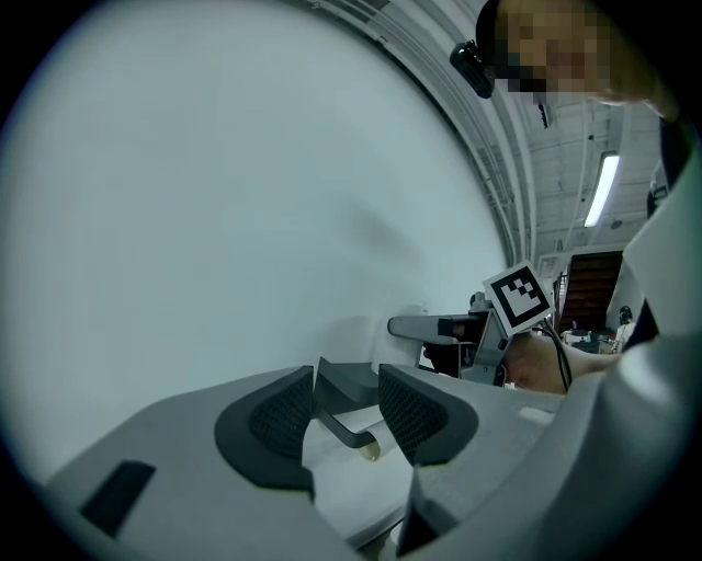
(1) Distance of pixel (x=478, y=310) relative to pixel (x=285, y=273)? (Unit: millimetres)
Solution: 240
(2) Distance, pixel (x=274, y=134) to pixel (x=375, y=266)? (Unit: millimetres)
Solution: 279
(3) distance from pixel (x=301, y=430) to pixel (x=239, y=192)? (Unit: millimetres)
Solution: 248
